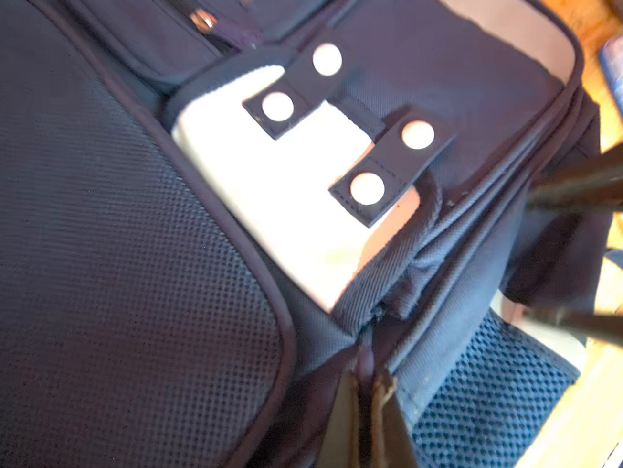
**Let me know the depth of the student bag near (96, 225). (Unit: centimeters) Tell me briefly.**
About 13.2 cm.

**Out of the spot at pixel (293, 78) and the spot at pixel (404, 271), which is closer in? Answer in a sentence.**
That's the spot at pixel (404, 271).

**Depth-wise, which is further back, the spot at pixel (98, 358) or the spot at pixel (236, 94)? Answer in a sentence.**
The spot at pixel (236, 94) is deeper.

**quick check: the spot at pixel (106, 46) or the spot at pixel (588, 410) closer to cam? Answer in a sentence.**
That would be the spot at pixel (106, 46).

**Would you say the spot at pixel (305, 126) sits under 7.8 cm away from the camera?**
no

